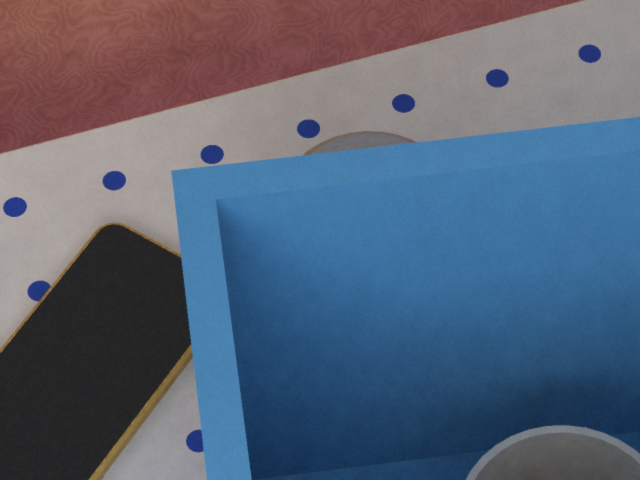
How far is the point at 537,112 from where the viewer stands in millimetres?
1024

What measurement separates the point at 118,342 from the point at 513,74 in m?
0.23

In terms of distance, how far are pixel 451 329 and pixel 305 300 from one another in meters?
0.07

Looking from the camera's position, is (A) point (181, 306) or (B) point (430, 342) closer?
(B) point (430, 342)

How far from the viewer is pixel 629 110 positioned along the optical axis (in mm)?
1024

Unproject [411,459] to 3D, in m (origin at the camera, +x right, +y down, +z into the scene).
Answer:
(0.039, 0.093, 0.924)

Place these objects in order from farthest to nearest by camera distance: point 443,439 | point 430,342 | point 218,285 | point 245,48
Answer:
1. point 245,48
2. point 443,439
3. point 430,342
4. point 218,285

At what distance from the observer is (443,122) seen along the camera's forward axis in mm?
1021

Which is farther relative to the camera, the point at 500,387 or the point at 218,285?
the point at 500,387

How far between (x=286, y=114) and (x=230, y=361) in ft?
1.10

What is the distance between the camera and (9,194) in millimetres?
1002

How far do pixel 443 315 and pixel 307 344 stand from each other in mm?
53

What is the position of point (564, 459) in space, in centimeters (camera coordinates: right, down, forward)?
(9.3, 8.4, 83.2)

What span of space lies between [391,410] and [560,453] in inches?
3.32

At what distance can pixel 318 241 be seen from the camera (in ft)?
2.52

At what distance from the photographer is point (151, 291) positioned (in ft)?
3.16

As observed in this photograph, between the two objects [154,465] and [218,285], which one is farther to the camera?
[154,465]

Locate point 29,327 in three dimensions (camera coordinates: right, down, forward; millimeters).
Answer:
(-127, 38, 955)

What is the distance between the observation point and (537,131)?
75.0 centimetres

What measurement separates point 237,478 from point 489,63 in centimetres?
40.6

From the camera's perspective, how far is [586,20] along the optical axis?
1053 millimetres

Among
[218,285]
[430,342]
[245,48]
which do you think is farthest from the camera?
[245,48]

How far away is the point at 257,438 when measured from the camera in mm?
889
